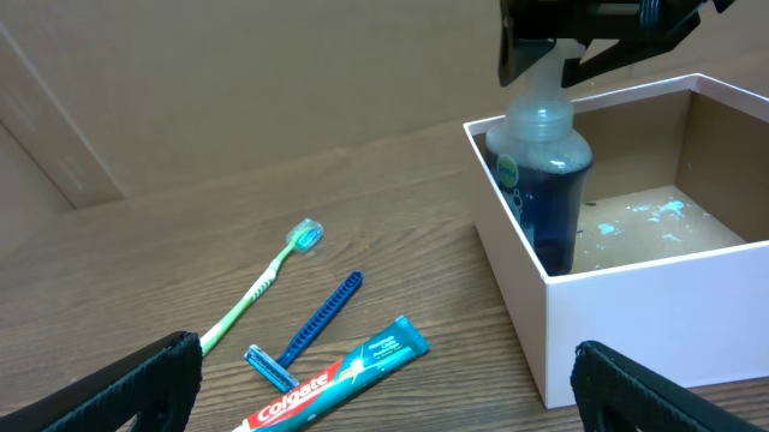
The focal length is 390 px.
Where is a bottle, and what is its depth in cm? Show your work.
Pixel: (537, 150)
Opposite edges: (493, 179), (590, 151)
Apparent size = √((590 − 493)² + (179 − 151)²) = 101 px
Physical size ≈ 6.1 cm
Depth = focal length × physical size / apparent size = 390 × 6.1 / 101 = 23.6 cm
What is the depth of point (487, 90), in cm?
56.9
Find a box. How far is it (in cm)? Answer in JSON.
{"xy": [661, 294], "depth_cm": 17.5}
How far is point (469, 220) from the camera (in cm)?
38.0
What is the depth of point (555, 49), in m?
0.212
